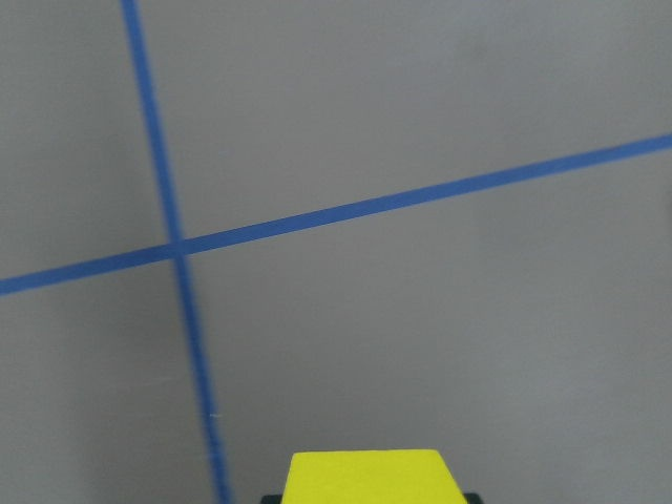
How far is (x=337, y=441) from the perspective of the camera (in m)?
0.322

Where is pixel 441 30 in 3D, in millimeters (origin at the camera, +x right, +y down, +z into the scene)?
(71, -150, 328)

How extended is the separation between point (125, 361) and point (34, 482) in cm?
9.5

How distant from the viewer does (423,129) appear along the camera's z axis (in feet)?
1.074

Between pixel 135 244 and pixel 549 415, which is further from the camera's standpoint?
pixel 549 415

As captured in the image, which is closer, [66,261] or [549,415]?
[66,261]

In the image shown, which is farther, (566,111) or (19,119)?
(566,111)

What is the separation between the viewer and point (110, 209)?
1.024 feet

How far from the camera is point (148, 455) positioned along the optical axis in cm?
31.3

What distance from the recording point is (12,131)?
308 mm

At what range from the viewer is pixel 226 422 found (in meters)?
0.316

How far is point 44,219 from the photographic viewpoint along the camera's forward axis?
309 millimetres

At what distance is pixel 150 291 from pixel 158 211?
2.03 inches

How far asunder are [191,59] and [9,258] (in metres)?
0.172

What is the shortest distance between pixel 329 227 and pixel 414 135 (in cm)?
8.4

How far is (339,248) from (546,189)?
0.485ft

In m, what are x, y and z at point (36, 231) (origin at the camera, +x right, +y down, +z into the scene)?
(-0.190, -0.014, 0.308)

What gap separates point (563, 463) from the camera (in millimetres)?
334

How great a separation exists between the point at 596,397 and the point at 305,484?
0.284 meters

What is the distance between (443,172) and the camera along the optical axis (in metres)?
0.328

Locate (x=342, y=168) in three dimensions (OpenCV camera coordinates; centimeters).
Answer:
(0.4, -5.7, 32.3)
